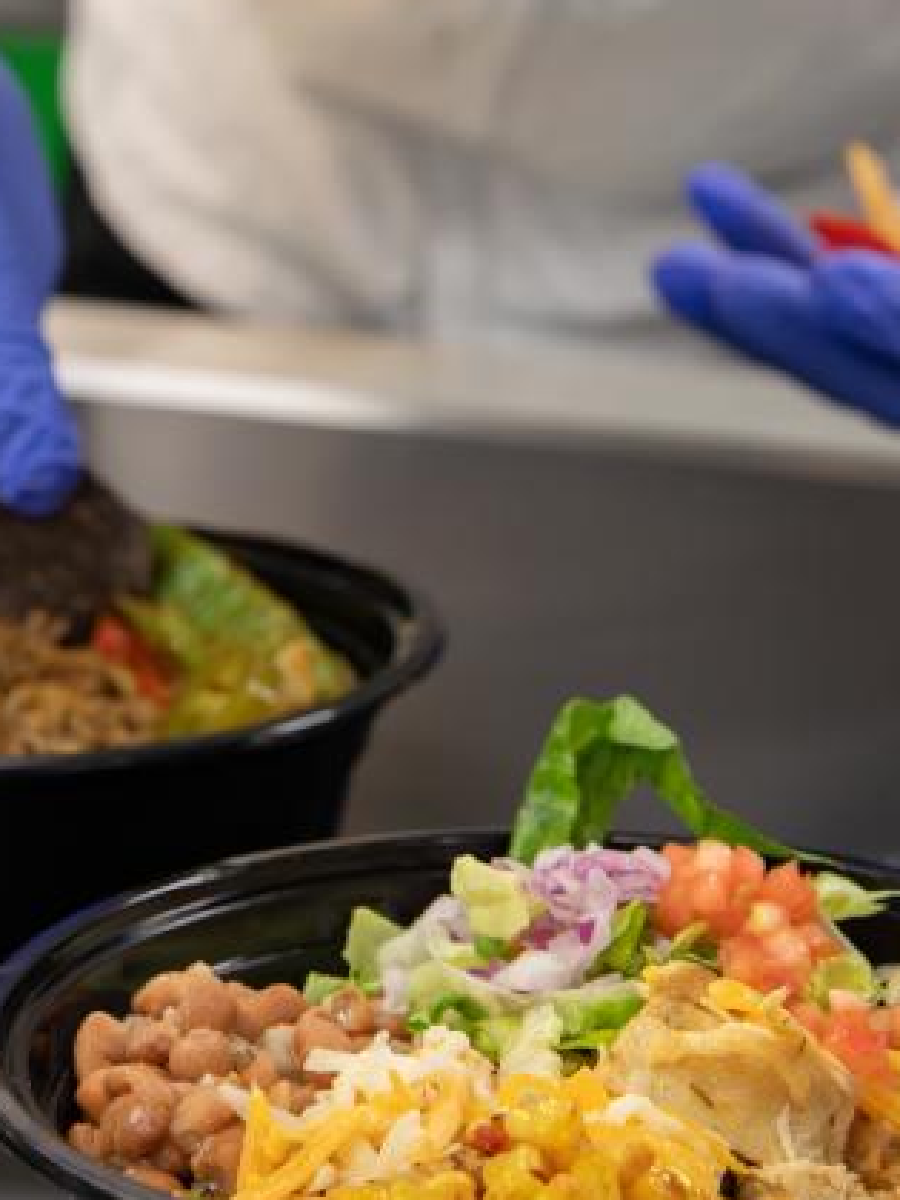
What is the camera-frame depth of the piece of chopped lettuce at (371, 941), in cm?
80.1
